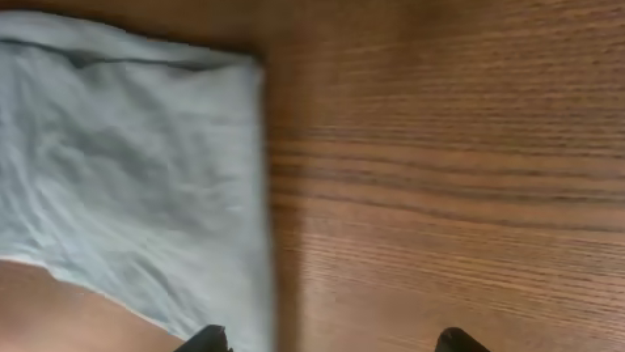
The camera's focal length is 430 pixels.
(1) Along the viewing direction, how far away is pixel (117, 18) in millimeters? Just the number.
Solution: 243
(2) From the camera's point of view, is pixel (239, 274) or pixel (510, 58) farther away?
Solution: pixel (239, 274)
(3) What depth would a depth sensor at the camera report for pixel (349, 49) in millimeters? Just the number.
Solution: 170
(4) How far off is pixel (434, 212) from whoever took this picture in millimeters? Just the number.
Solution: 172
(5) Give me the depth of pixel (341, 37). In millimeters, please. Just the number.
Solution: 170
